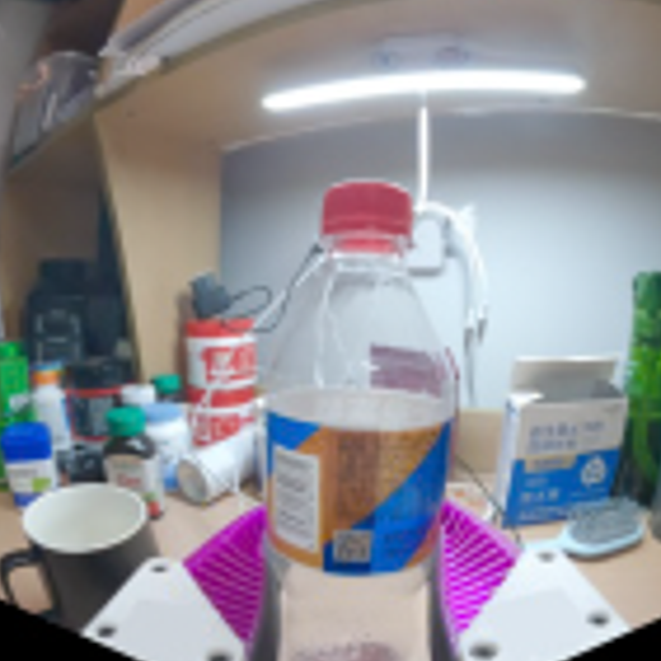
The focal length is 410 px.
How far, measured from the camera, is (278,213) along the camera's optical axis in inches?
29.26

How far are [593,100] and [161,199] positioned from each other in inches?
23.00

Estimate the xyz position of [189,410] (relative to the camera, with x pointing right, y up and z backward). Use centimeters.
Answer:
(-19.4, -10.8, -53.4)

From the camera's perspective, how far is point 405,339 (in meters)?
0.101

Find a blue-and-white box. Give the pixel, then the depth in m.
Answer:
[560, 443], 0.330 m

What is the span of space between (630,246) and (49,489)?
2.748ft

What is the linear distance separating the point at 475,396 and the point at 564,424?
0.294 m

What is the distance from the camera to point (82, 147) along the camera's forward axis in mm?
524

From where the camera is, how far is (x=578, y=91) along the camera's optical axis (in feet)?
1.104

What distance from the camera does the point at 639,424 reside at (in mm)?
335

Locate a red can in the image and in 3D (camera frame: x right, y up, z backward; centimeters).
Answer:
(227, 372), at (-14.1, -5.7, -54.4)

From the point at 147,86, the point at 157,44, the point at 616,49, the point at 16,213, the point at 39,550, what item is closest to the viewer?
the point at 39,550

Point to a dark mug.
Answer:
[72, 546]

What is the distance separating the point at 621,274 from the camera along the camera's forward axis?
1.666ft

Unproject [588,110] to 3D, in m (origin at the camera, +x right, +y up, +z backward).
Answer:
(0.315, 0.279, -0.377)

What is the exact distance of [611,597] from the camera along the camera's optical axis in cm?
20.6

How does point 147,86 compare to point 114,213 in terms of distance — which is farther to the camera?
point 114,213

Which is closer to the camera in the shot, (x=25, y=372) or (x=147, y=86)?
(x=147, y=86)

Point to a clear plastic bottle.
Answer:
(358,428)

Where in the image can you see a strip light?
(424, 86)

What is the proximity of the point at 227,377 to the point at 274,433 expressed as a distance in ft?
1.509

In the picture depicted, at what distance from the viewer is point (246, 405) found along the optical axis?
56.4cm
